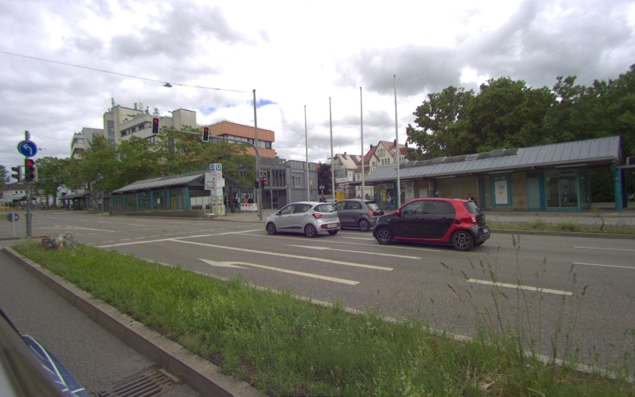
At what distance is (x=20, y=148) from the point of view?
41.5 ft

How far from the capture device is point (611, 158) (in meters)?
19.1

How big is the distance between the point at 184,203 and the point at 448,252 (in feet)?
103

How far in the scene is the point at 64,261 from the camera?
7347mm

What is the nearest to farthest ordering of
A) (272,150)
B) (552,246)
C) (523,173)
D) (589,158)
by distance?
(552,246) < (589,158) < (523,173) < (272,150)

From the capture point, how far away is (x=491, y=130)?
46378 mm

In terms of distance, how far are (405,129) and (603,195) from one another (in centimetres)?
3493

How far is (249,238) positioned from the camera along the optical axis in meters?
14.1

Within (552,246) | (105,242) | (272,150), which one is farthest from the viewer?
(272,150)

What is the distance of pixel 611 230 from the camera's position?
11963 mm

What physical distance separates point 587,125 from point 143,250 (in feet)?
146

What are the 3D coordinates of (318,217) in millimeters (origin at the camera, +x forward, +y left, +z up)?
(13475, -229, -810)

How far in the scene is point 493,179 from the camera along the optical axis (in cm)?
2568

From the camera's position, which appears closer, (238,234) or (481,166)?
(238,234)

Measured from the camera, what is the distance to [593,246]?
996cm

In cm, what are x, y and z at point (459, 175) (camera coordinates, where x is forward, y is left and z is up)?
(2585, -1152, 169)

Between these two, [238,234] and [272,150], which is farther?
[272,150]

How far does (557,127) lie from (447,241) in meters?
44.4

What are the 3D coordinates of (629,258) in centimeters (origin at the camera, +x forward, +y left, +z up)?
(791, -760, -142)

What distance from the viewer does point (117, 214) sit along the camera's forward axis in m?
43.3

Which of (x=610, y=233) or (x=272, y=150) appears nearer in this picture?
(x=610, y=233)

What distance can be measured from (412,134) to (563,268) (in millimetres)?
61741

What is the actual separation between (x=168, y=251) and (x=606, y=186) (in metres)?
44.5
